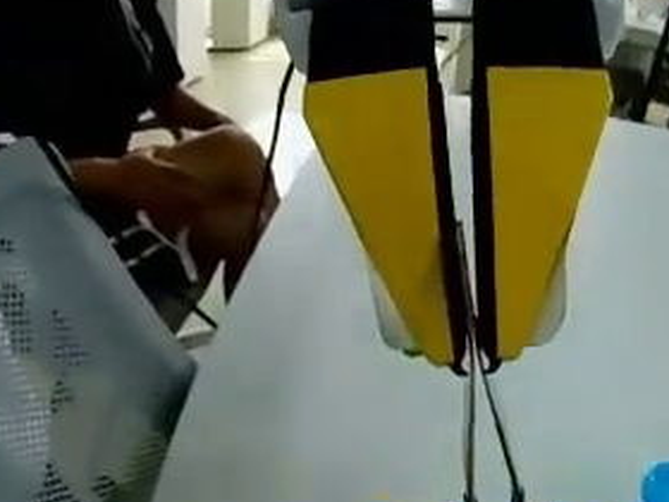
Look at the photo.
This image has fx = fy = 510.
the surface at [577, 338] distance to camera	284 mm
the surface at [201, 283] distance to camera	854 mm
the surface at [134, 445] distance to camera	248 mm
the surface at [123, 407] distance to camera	251 mm
